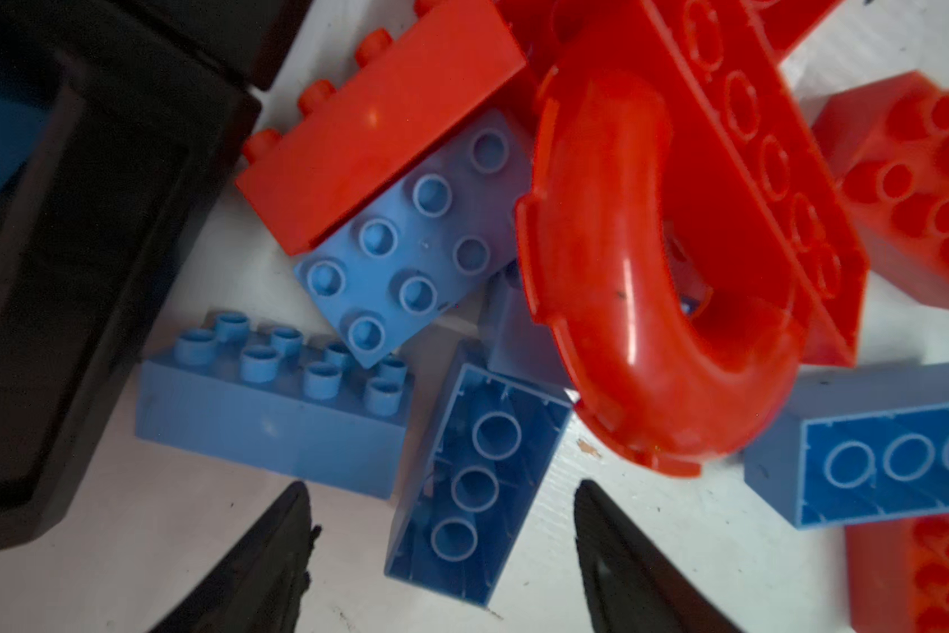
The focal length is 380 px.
1. fingertips to the upturned blue brick at (475, 484) under 4cm? Write 1 for yes and 0 for no.
1
